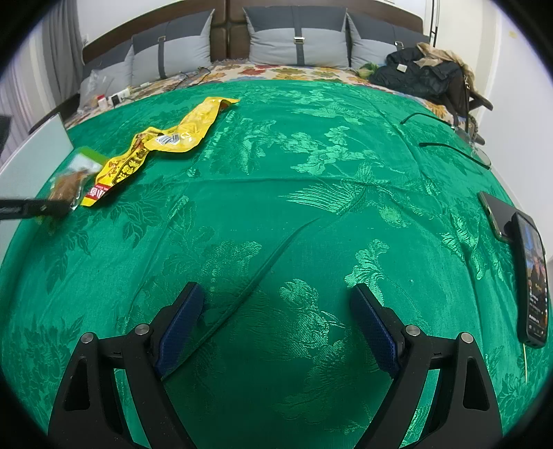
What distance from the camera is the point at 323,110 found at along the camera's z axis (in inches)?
10.91

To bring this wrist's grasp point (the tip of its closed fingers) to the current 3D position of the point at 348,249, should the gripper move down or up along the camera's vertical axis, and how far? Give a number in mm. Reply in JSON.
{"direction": "up", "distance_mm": 23}

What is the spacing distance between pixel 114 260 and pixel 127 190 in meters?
0.085

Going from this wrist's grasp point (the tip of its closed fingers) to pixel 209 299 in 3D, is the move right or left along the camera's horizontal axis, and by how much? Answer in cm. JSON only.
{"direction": "left", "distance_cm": 3.8}

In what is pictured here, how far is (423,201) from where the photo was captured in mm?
161

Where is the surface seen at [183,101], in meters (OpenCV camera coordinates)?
(-0.180, -0.254, 0.343)

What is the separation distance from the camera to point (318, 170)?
0.184m

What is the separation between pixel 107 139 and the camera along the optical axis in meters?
0.275

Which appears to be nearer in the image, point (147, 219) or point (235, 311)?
point (235, 311)

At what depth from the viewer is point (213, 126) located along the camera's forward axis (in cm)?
24.5

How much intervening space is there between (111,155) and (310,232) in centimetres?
29.6

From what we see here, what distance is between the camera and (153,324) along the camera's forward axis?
0.071 metres

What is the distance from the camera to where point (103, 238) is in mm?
142

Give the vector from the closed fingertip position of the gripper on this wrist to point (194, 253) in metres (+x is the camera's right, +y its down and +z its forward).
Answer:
(-0.054, -0.020, 0.005)

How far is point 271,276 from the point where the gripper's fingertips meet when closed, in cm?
1.0

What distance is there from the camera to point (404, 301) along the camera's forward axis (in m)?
0.109

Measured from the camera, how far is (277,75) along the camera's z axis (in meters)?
0.697

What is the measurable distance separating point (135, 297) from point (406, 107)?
0.534 meters

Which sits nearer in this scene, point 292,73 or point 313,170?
point 313,170

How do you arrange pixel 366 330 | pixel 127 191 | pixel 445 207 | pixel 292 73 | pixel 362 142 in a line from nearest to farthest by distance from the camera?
pixel 366 330 → pixel 445 207 → pixel 127 191 → pixel 362 142 → pixel 292 73

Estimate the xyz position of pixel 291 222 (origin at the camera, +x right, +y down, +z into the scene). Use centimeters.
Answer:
(1.2, -0.4, 14.8)

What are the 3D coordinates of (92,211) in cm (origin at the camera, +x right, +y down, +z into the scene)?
(-19.0, -1.8, 16.4)

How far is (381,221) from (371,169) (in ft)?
0.218

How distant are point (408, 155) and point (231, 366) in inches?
10.52

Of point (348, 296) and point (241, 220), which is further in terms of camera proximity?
point (241, 220)

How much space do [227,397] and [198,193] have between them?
0.149 m

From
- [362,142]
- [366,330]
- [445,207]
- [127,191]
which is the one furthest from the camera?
[362,142]
